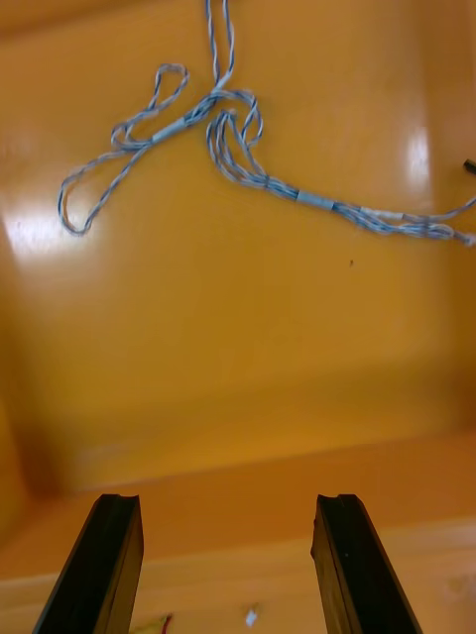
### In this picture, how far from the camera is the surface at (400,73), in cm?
About 19.9 centimeters

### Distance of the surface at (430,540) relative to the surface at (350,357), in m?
About 0.096 meters

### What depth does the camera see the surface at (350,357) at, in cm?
About 22.6 centimeters

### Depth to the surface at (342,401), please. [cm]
About 23.1 centimeters

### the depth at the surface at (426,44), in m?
About 0.196 meters

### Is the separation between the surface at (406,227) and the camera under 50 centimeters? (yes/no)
Yes

